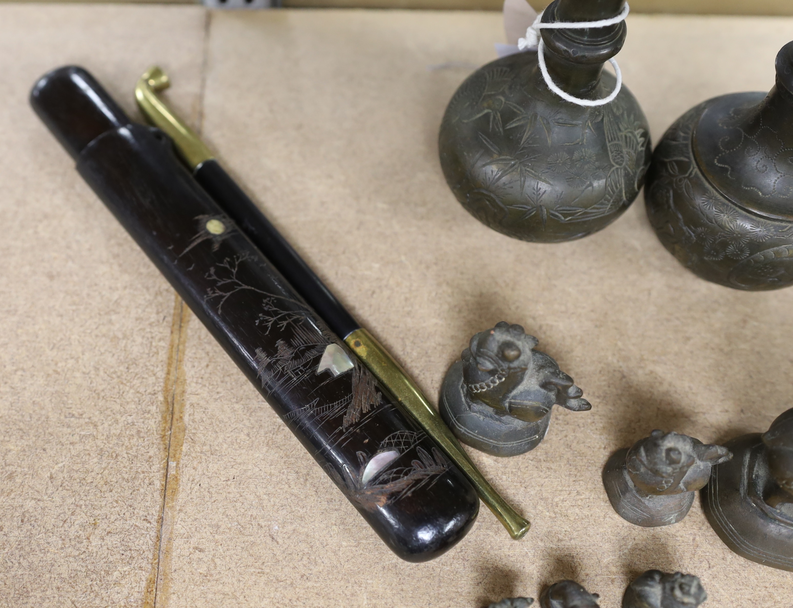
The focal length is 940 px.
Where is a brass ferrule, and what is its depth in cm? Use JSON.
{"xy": [169, 117], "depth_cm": 36.8}
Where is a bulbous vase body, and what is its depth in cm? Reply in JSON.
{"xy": [542, 152], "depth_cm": 30.6}
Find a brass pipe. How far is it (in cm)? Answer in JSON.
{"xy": [357, 336], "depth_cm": 32.2}
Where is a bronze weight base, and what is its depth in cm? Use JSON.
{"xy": [486, 421], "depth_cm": 30.4}
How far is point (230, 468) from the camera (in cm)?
31.3
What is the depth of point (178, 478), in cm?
31.1
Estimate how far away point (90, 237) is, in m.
0.356
